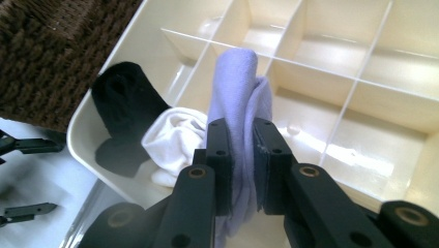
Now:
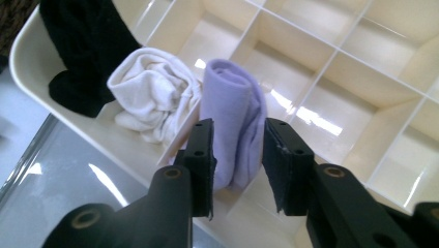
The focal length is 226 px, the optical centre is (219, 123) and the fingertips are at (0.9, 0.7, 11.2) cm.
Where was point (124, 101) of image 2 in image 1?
[157, 158]
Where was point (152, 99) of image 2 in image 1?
[183, 154]
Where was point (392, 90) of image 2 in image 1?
[434, 110]
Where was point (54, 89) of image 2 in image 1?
[99, 154]
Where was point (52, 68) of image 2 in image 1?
[99, 139]
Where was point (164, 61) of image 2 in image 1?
[190, 117]
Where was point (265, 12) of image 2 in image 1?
[278, 61]
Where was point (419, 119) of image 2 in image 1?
out of view
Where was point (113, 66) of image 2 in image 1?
[146, 127]
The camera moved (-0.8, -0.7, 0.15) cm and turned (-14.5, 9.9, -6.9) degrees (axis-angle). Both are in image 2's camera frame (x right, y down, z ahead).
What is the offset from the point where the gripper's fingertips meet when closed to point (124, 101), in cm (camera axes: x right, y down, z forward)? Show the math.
In image 1: (157, 158)
Lens distortion: small
Corrected for the turn = (157, 158) rotated by (14.5, -9.9, 6.9) degrees = (112, 90)
Disparity in x = 112 - 124 = -12 px
Pixels from centre = 112 - 219 = -107 px
Depth = (focal length * move right - pixels from centre * move ahead) / disparity = (226 * (-0.8) - (-107) * 0.15) / (-12) = (-180.8 - (-16.05)) / (-12) = -164.75 / (-12) = 13.7 cm
Right of the camera = (x - centre x) * depth / focal length = (124 - 219) * 13.7 / 226 = -5.8 cm
Down from the camera = (y - centre y) * depth / focal length = (101 - 123) * 13.7 / 226 = -1.3 cm
From the fingertips = (right, down, depth) - fingertips = (-5.8, -1.3, 13.7) - (0.9, 0.7, 11.2) = (-6.7, -2.0, 2.5) cm
Would the fingertips close on that exact spot? no
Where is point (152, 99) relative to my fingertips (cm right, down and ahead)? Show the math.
In image 1: (183, 154)
Lens distortion: small
Corrected for the turn = (183, 154) rotated by (14.5, -9.9, 6.9) degrees = (141, 89)
Disparity in x = 141 - 152 = -11 px
Pixels from centre = 141 - 219 = -78 px
Depth = (focal length * move right - pixels from centre * move ahead) / disparity = (226 * (-0.8) - (-78) * 0.15) / (-11) = (-180.8 - (-11.7)) / (-11) = -169.1 / (-11) = 15.4 cm
Right of the camera = (x - centre x) * depth / focal length = (152 - 219) * 15.4 / 226 = -4.6 cm
Down from the camera = (y - centre y) * depth / focal length = (99 - 123) * 15.4 / 226 = -1.6 cm
From the fingertips = (right, down, depth) - fingertips = (-4.6, -1.6, 15.4) - (0.9, 0.7, 11.2) = (-5.5, -2.3, 4.2) cm
Would the fingertips close on that exact spot? no
